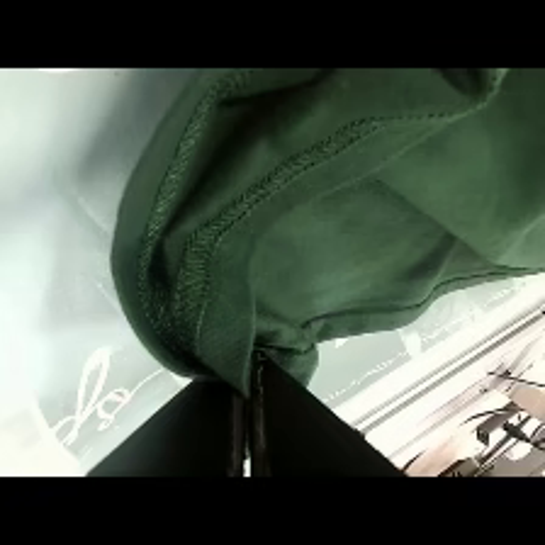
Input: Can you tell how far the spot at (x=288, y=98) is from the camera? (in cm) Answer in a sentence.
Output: In camera coordinates, the spot at (x=288, y=98) has a depth of 13.4 centimeters.
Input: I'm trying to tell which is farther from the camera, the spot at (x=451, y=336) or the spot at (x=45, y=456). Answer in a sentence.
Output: As for the spot at (x=451, y=336) and the spot at (x=45, y=456), the farther away is the spot at (x=451, y=336).
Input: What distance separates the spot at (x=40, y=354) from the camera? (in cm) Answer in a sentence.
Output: The z-distance from the camera to the spot at (x=40, y=354) is 16.0 centimeters.
